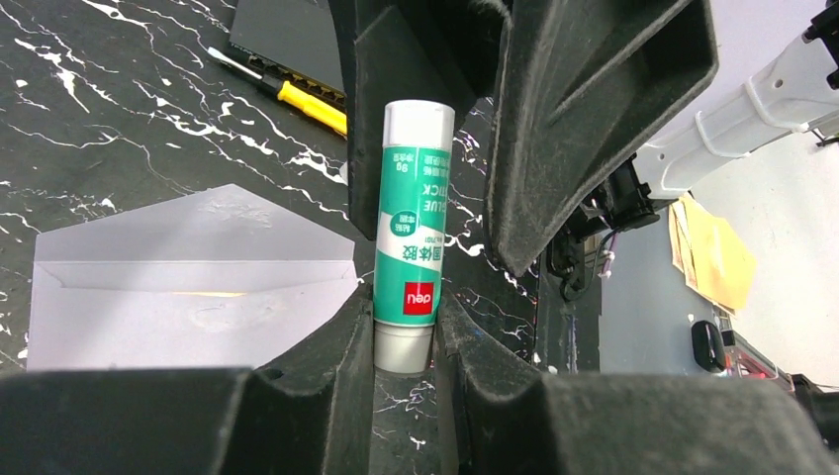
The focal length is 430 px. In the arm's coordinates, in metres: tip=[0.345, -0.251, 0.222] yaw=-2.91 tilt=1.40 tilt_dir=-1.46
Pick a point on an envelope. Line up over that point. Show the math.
Envelope: pixel (190, 282)
Going straight down, the gripper lands at: (404, 292)
Error right in the image ≈ -0.045 m
Error up in the image ≈ 0.061 m
Image right, in the arm's axes = (cos(yaw), sin(yaw)) = (cos(-2.91), sin(-2.91)) = (-0.973, -0.230)
Image up, in the arm's axes = (-sin(yaw), cos(yaw)) = (0.230, -0.973)
Move = error right × image right + error up × image up = -0.045 × (-0.973, -0.230) + 0.061 × (0.230, -0.973) = (0.058, -0.049) m
Target = tip + move = (0.345, -0.251) + (0.058, -0.049) = (0.403, -0.300) m
Distance to move = √(0.058² + (-0.049)²) = 0.076 m
Lined up already (within 0.02 m)? 0.076 ≥ 0.02, so no
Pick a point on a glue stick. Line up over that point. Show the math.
Glue stick: pixel (418, 119)
Going straight down, the gripper lands at: (404, 292)
Error right in the image ≈ -0.030 m (as if seen from straight overhead; perspective puts the point's pixel right of the landing spot)
Error up in the image ≈ 0.027 m
Image right, in the arm's axes = (cos(yaw), sin(yaw)) = (cos(-2.91), sin(-2.91)) = (-0.973, -0.230)
Image up, in the arm's axes = (-sin(yaw), cos(yaw)) = (0.230, -0.973)
Move = error right × image right + error up × image up = -0.030 × (-0.973, -0.230) + 0.027 × (0.230, -0.973) = (0.035, -0.019) m
Target = tip + move = (0.345, -0.251) + (0.035, -0.019) = (0.380, -0.270) m
Distance to move = √(0.035² + (-0.019)²) = 0.040 m
Lined up already (within 0.02 m)? 0.040 ≥ 0.02, so no
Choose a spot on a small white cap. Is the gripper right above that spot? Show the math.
Small white cap: pixel (400, 341)
Going straight down, the gripper lands at: (404, 292)
Error right in the image ≈ -0.014 m
Error up in the image ≈ -0.023 m
Image right, in the arm's axes = (cos(yaw), sin(yaw)) = (cos(-2.91), sin(-2.91)) = (-0.973, -0.230)
Image up, in the arm's axes = (-sin(yaw), cos(yaw)) = (0.230, -0.973)
Move = error right × image right + error up × image up = -0.014 × (-0.973, -0.230) + (-0.023) × (0.230, -0.973) = (0.008, 0.026) m
Target = tip + move = (0.345, -0.251) + (0.008, 0.026) = (0.353, -0.225) m
Distance to move = √(0.008² + 0.026²) = 0.027 m
Lined up (within 0.02 m)? 0.027 ≥ 0.02, so no
